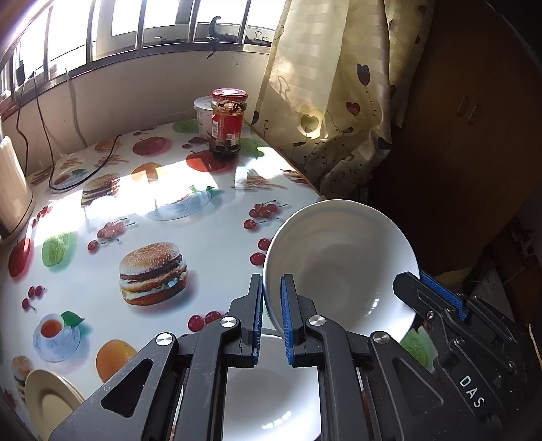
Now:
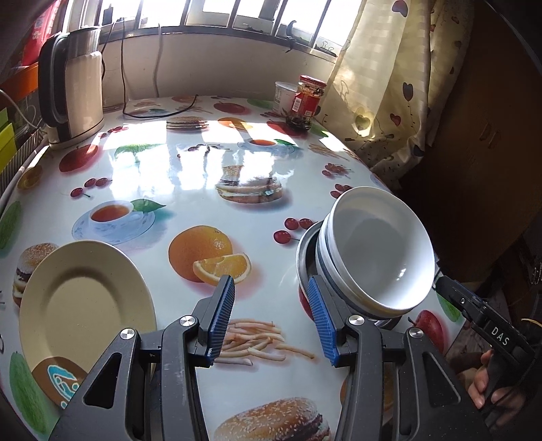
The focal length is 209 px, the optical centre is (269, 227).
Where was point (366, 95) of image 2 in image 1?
[309, 89]
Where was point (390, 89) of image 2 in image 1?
[342, 73]
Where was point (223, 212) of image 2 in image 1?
[129, 320]
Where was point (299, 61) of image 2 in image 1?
[228, 62]
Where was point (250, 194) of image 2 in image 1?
[152, 291]
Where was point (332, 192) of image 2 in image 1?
[253, 256]
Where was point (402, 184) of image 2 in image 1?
[372, 173]
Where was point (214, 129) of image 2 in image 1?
[125, 189]
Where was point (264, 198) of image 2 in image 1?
[167, 292]
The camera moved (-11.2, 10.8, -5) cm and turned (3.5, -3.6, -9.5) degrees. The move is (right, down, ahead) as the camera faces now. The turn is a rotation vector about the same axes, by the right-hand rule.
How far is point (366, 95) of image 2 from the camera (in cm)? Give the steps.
Same point in image 1: (309, 89)
Lens distortion: too large to triangulate
Estimated depth: about 48.3 cm
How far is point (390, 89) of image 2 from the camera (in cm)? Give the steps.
Same point in image 1: (342, 73)
Lens distortion: too large to triangulate
Estimated depth: about 51.4 cm
